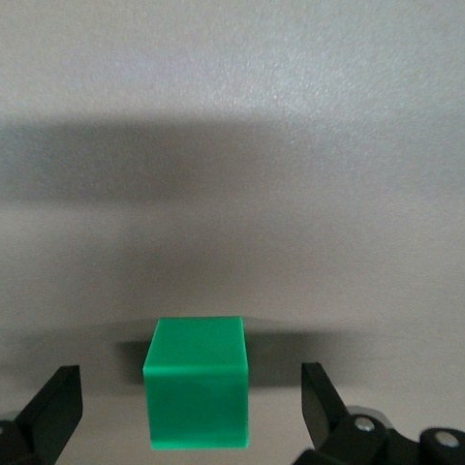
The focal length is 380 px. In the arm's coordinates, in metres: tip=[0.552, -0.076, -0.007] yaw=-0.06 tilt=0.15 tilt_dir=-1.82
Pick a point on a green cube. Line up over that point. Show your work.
Green cube: pixel (196, 368)
Where the gripper would land: (191, 370)
Error right in the image ≈ 0.005 m
Error up in the image ≈ 0.023 m
Image right, in the arm's axes = (cos(yaw), sin(yaw)) = (cos(-0.06), sin(-0.06)) = (0.998, -0.060)
Image up, in the arm's axes = (-sin(yaw), cos(yaw)) = (0.060, 0.998)
Move = error right × image right + error up × image up = 0.005 × (0.998, -0.060) + 0.023 × (0.060, 0.998) = (0.006, 0.023) m
Target = tip + move = (0.552, -0.076) + (0.006, 0.023) = (0.558, -0.053) m
Length of the move = √(0.006² + 0.023²) = 0.024 m
Already lined up (within 0.02 m)? 0.024 ≥ 0.02, so no
